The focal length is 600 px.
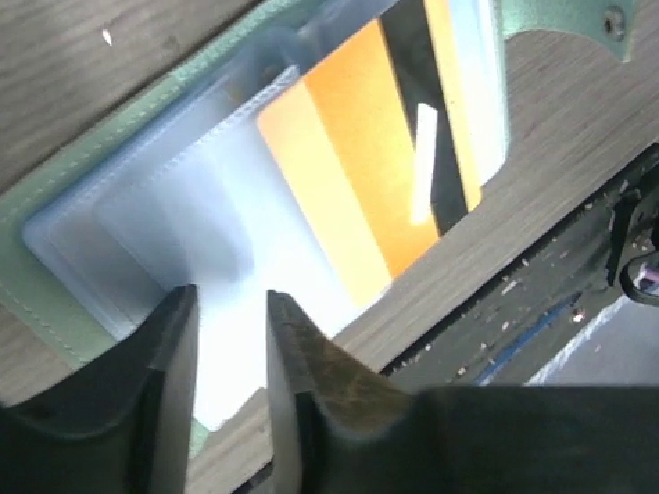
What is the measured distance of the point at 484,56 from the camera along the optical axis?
18.3 cm

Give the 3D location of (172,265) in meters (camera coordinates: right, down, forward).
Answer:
(-0.038, 0.005, 0.141)

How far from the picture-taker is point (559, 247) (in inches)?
12.82

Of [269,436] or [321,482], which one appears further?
[269,436]

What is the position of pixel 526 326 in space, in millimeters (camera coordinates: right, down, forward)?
(104, 43, 345)

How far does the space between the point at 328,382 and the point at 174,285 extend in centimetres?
6.9

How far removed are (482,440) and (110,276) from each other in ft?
0.37

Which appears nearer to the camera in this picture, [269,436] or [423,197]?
[423,197]

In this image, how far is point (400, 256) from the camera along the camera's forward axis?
7.40 inches

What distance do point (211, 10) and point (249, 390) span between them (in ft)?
0.36

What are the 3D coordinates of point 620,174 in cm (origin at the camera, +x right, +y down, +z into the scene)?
(15.1, -3.9, 34.0)

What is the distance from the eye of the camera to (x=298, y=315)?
0.400 ft

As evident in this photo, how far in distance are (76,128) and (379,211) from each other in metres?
0.09

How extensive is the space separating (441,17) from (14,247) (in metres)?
0.12

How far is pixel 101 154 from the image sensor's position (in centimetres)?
12.2

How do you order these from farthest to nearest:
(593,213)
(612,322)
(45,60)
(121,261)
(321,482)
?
(612,322) → (593,213) → (121,261) → (45,60) → (321,482)

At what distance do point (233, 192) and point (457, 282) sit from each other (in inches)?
5.93

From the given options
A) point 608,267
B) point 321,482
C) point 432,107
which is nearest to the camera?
point 321,482

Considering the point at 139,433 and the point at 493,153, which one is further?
the point at 493,153

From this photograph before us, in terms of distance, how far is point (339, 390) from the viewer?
0.08m

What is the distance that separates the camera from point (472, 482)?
1.43 inches

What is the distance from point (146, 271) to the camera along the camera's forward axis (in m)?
0.14

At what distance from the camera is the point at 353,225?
168 millimetres
